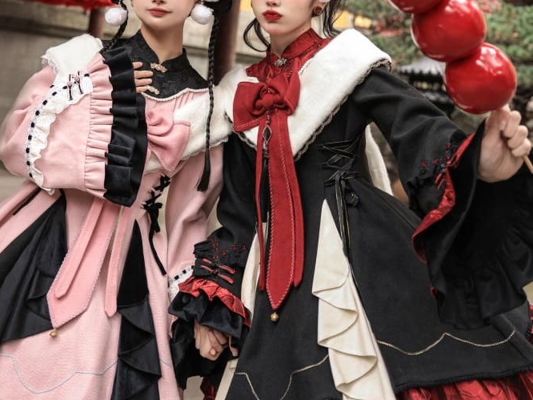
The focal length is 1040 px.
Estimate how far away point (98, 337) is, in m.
1.93
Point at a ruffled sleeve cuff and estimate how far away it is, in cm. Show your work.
Position in the image: (116, 129)
Opposite edges: (114, 47), (118, 204)
Size in the image = sqrt((118 - 114)**2 + (204 - 47)**2) = 157 px
Real size ~ 30.1 cm
Depth = focal length * real size / size in the image = 1040 * 30.1 / 157 = 199.4 cm
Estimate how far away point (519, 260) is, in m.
1.79
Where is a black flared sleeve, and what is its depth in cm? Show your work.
Position in the image: (223, 250)
Opposite edges: (207, 325), (246, 144)
Size in the image = sqrt((246 - 207)**2 + (325 - 144)**2) = 185 px
Real size ~ 36.0 cm
Depth = focal length * real size / size in the image = 1040 * 36.0 / 185 = 202.4 cm
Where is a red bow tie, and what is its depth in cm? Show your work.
Position in the image: (281, 179)
Opposite edges: (266, 82), (281, 303)
Size in the image = sqrt((281 - 266)**2 + (303 - 82)**2) = 222 px
Real size ~ 42.8 cm
Depth = focal length * real size / size in the image = 1040 * 42.8 / 222 = 200.5 cm
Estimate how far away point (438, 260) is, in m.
1.75
